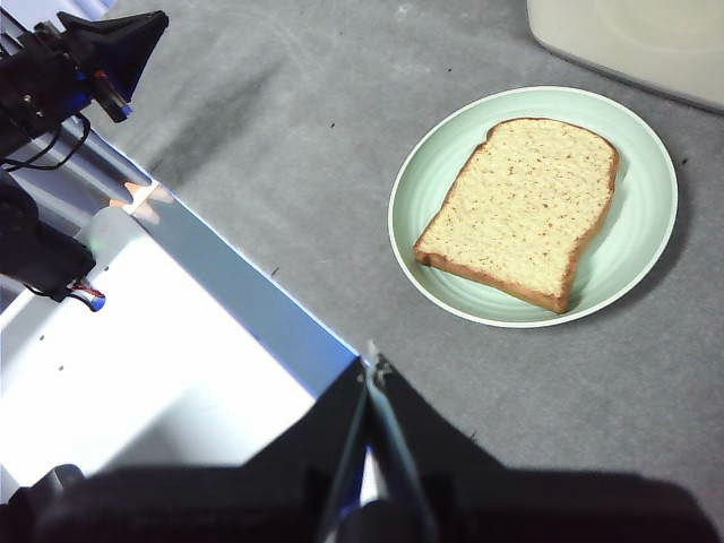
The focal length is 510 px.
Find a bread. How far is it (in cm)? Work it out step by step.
Position in the image: (526, 204)
Endpoints: (457, 176), (594, 234)
Span in the image = sqrt((594 - 457)^2 + (234 - 176)^2) = 149 px
Real span ≈ 11.0 cm
Depth = focal length * real span / span in the image = 510 * 11.0 / 149 = 37.7 cm
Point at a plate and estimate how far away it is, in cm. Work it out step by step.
Position in the image: (627, 248)
Endpoints: (389, 207), (675, 207)
Span in the image = 675 - 389 = 286 px
Real span ≈ 19.4 cm
Depth = focal length * real span / span in the image = 510 * 19.4 / 286 = 34.6 cm
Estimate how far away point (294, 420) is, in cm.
38.8
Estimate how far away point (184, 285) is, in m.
0.474
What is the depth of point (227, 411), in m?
0.408
